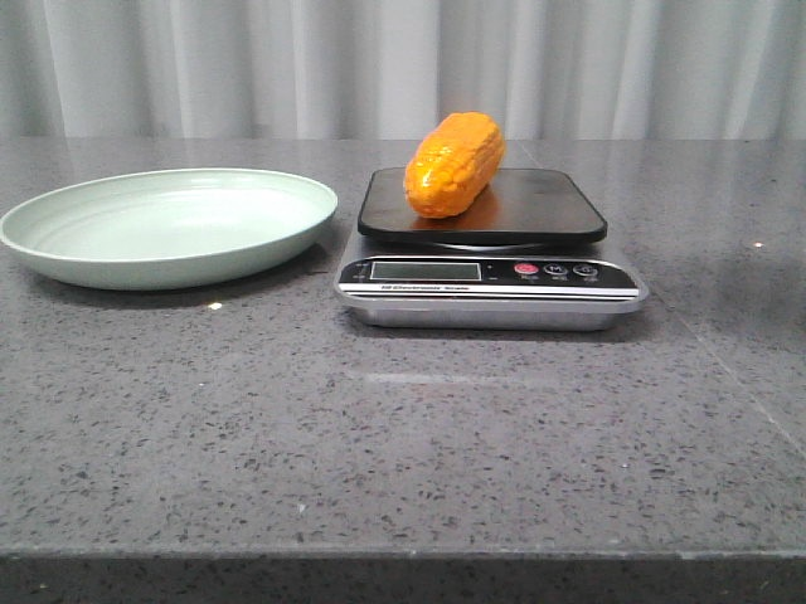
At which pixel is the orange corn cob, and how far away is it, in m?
(451, 167), 0.317 m
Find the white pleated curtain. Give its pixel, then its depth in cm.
(71, 69), 73.6 cm
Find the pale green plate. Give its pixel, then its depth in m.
(105, 233), 0.425 m
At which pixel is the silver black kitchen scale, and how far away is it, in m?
(404, 269), 0.322 m
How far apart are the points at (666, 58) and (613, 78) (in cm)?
8.1
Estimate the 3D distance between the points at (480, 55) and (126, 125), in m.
0.461
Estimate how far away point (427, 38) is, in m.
0.715
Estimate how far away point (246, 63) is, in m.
0.789
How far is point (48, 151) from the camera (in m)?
0.845
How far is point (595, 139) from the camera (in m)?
0.823
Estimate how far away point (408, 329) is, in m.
0.293
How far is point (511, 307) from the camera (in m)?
0.275
